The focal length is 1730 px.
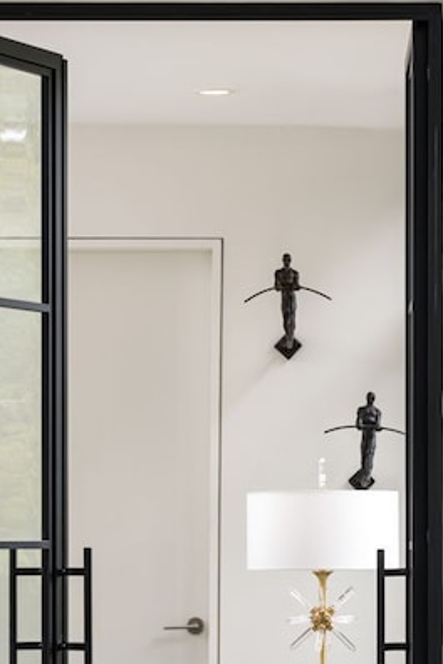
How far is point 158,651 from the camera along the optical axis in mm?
6468

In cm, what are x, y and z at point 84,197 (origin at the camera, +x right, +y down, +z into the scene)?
(-51, -50, 658)

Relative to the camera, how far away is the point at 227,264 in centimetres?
653

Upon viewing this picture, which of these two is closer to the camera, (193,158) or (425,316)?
(425,316)

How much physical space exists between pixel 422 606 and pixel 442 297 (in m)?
0.73

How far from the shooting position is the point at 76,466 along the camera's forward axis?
21.5ft

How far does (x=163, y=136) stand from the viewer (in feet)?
21.6

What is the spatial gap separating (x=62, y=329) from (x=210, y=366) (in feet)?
7.15

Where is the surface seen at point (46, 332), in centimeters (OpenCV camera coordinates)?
(-44, 0, 438)

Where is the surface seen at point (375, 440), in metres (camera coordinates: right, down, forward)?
(0.57, 0.40, 6.39)

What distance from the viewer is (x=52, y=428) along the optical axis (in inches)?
171

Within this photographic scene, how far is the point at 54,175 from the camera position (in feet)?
14.5

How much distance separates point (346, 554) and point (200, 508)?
4.68 ft

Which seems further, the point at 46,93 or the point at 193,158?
the point at 193,158

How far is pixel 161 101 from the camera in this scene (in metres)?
6.24

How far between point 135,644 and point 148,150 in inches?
73.1

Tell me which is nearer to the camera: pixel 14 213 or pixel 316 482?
pixel 14 213

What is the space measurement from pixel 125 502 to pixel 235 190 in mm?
1242

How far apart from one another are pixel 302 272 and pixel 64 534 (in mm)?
2426

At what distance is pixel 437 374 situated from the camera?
408 cm

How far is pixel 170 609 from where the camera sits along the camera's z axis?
648cm
